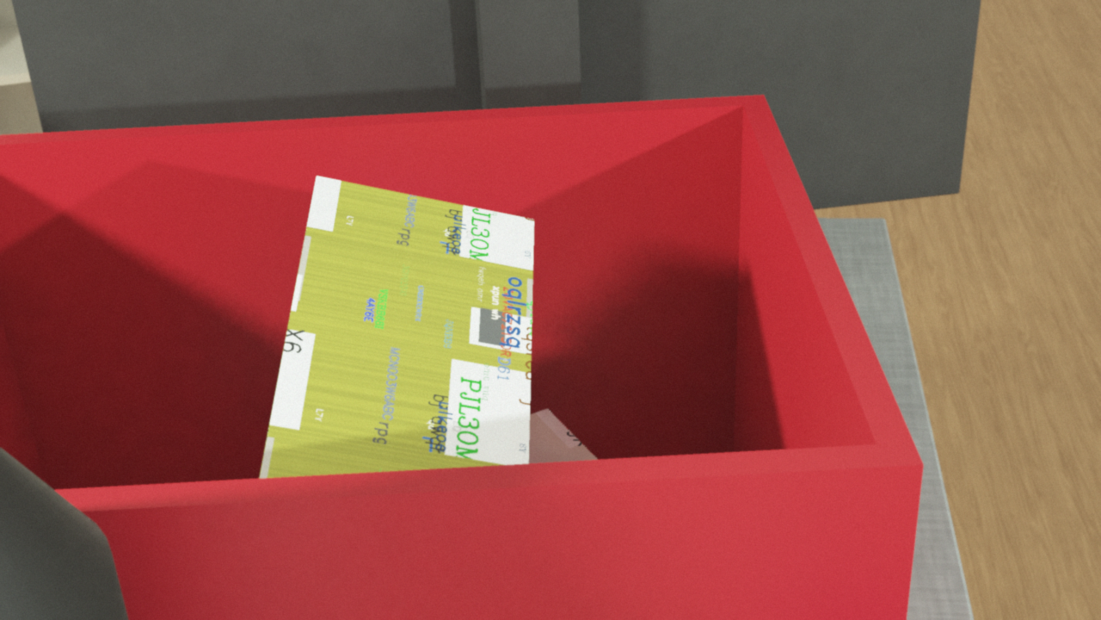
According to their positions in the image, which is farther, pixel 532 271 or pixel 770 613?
pixel 532 271

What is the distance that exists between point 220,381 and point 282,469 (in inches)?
11.03

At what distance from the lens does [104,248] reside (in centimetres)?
72.0

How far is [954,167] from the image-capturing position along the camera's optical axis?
925mm

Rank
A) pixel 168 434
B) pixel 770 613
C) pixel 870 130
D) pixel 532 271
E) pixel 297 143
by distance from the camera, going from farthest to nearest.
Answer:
pixel 870 130 → pixel 168 434 → pixel 297 143 → pixel 532 271 → pixel 770 613

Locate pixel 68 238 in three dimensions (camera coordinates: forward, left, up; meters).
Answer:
(0.716, 0.238, 0.035)

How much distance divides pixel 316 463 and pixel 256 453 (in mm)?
298

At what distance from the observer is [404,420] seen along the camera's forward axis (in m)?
0.523

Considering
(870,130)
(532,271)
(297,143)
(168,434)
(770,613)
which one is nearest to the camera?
(770,613)

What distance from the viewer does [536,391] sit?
2.533 ft

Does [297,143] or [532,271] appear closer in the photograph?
[532,271]

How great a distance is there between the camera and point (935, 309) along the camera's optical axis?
2481 millimetres

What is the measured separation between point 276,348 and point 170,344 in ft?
0.178

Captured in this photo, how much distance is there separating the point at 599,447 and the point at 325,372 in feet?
0.949

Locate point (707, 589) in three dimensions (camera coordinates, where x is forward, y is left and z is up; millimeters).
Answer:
(467, -51, -90)

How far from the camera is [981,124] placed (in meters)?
3.139

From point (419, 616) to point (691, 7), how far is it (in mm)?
481

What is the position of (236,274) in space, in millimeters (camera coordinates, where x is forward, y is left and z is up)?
(730, 158, 18)

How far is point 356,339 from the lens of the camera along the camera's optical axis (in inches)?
21.43

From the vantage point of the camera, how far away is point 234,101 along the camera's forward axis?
82.8cm

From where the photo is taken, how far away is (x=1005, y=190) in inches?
112.58

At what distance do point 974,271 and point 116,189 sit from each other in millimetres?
2119
